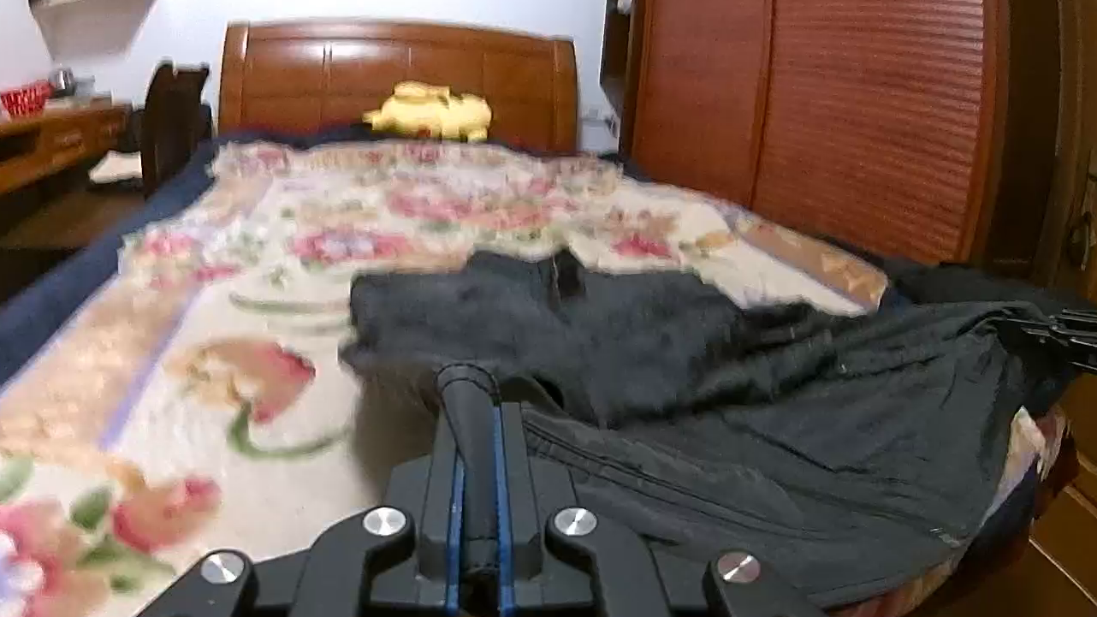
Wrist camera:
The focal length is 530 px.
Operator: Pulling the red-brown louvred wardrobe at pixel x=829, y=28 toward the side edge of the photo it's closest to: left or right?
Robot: Right
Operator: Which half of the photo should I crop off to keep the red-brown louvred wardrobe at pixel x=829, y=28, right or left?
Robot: Left
